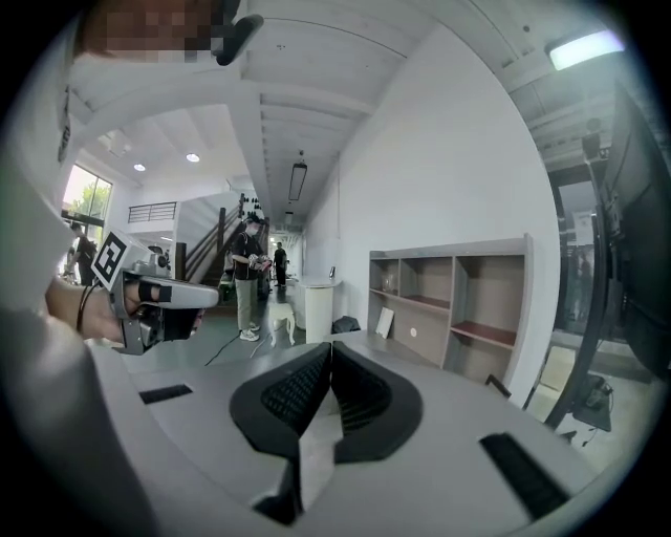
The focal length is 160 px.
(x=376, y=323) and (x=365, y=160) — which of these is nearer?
(x=376, y=323)

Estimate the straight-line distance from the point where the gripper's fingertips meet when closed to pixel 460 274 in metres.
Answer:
0.65

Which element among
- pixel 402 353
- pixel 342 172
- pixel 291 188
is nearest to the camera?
pixel 402 353

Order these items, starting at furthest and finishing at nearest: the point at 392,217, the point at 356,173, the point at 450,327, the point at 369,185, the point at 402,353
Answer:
the point at 356,173, the point at 369,185, the point at 392,217, the point at 402,353, the point at 450,327

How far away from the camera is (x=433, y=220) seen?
73.6cm

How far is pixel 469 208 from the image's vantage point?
0.54 m

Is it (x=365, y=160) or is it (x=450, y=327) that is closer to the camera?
(x=450, y=327)

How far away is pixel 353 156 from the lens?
1.64 m

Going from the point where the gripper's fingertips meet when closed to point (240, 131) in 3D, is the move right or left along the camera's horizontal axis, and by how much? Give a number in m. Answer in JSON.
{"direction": "left", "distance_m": 1.071}

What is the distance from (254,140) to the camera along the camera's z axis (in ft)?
5.06

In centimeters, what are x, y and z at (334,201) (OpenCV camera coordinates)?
(-1.5, -94.2, 227.5)

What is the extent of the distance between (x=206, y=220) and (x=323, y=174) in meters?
3.06

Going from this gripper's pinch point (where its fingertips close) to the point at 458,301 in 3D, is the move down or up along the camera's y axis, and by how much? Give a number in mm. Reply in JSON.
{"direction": "down", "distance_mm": 93}

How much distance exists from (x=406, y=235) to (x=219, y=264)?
14.366 feet

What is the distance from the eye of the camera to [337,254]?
218.5cm

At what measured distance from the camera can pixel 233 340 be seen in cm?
163.7

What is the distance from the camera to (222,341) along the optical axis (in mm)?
1569

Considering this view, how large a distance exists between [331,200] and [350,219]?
0.88 m

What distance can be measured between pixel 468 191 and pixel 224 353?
7.464 ft

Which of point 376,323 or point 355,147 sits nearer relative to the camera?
point 376,323

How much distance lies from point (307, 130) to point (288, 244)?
3945 millimetres

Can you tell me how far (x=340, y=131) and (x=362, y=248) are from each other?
5.168 feet

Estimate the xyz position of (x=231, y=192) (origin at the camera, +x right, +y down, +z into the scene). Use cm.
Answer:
(-378.7, -261.3, 481.8)

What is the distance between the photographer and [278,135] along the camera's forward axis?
1685 mm

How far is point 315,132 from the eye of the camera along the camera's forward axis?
169.8 centimetres

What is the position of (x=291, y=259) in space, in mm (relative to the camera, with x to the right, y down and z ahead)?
(-1496, -173, 5263)

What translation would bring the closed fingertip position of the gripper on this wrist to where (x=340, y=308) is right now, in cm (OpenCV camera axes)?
(6.3, 53.1, 193.2)
